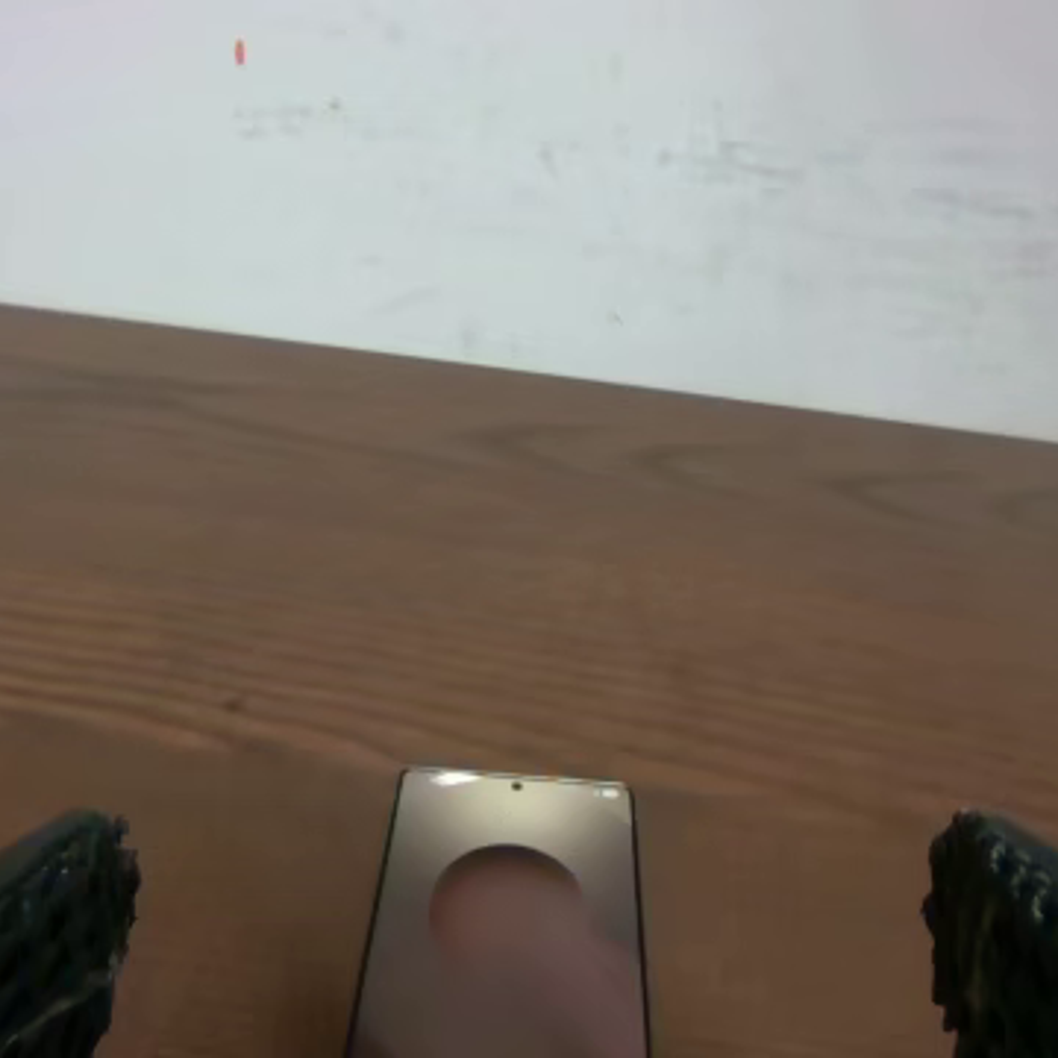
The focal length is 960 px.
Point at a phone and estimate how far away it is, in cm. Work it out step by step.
Position in the image: (506, 941)
Edges: (374, 912), (639, 912)
Span in pixels = 639 − 374 = 265 px
Real span ≈ 7.7 cm
Distance from the camera = focal length × real span / span in pixels = 960 × 7.7 / 265 = 27.9 cm
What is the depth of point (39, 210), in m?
0.571
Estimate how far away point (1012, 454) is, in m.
0.603
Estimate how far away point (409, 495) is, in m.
0.469
